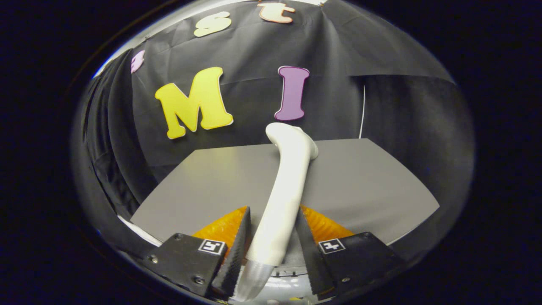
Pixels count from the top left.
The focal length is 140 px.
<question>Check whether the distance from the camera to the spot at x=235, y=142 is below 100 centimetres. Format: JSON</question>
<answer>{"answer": true}</answer>
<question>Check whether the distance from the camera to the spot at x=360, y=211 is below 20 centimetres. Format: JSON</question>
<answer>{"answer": true}</answer>
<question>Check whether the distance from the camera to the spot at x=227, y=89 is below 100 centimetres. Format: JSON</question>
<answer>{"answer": true}</answer>
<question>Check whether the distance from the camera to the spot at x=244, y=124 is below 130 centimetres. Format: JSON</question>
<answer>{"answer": true}</answer>
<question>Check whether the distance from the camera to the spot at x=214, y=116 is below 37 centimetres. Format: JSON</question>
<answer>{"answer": false}</answer>
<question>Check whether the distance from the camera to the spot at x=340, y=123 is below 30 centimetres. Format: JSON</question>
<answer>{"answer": false}</answer>
